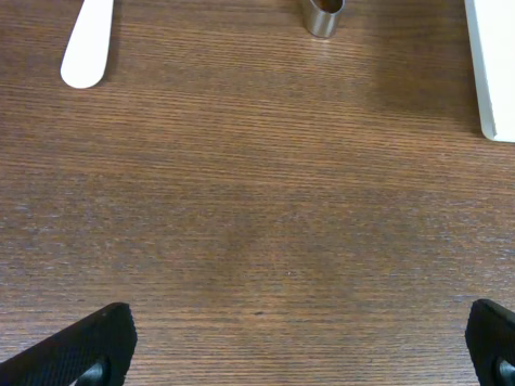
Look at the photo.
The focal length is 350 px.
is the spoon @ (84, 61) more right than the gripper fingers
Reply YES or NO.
NO

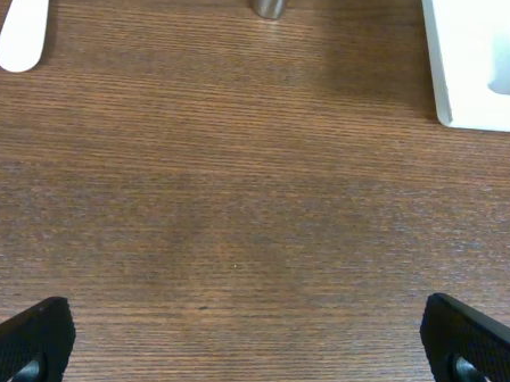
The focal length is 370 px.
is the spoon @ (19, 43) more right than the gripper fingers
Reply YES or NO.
NO

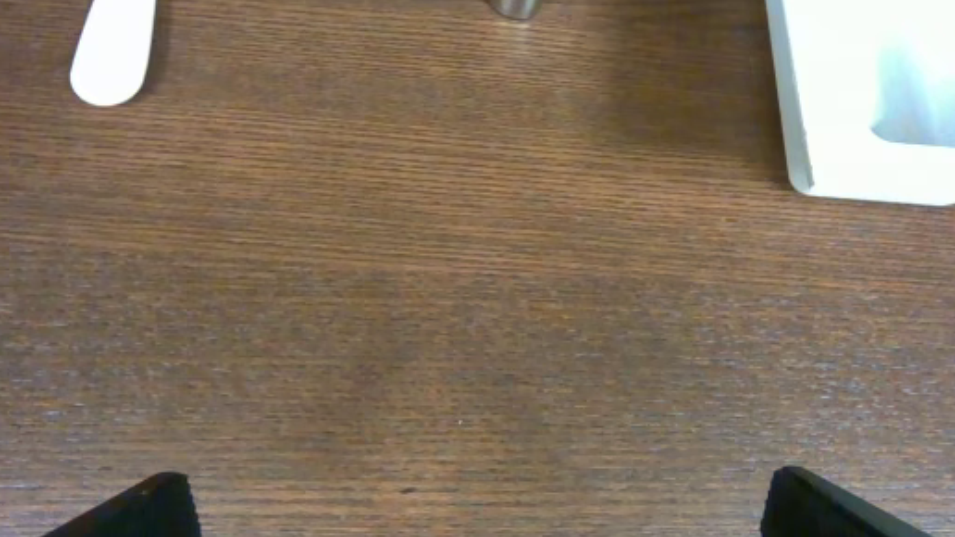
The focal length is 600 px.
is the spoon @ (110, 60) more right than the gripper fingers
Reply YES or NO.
NO

